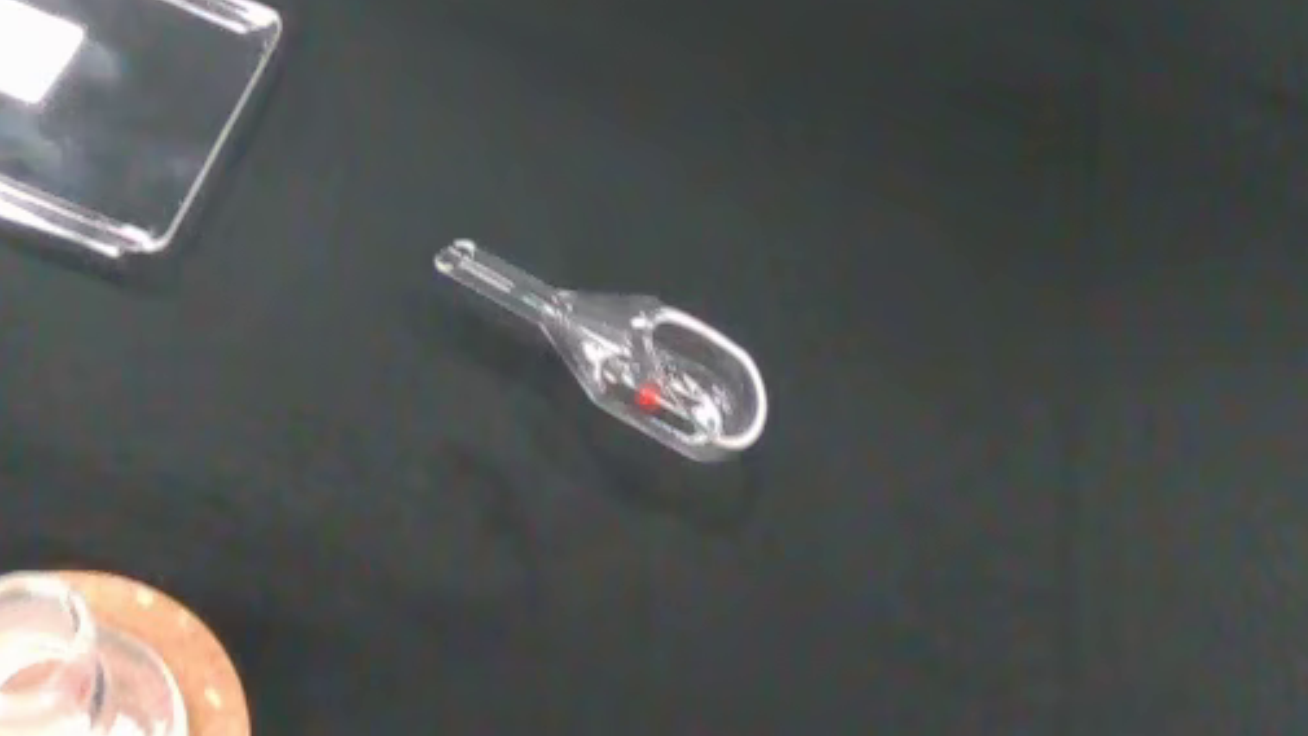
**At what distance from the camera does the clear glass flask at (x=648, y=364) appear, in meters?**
around 0.462 metres

